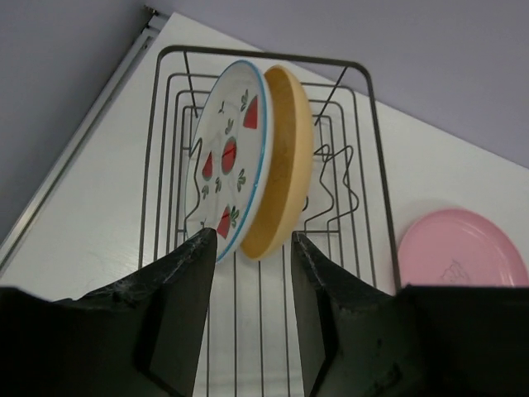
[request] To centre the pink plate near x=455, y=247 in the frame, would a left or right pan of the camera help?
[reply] right
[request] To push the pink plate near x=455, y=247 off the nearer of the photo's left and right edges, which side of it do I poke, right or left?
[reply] left
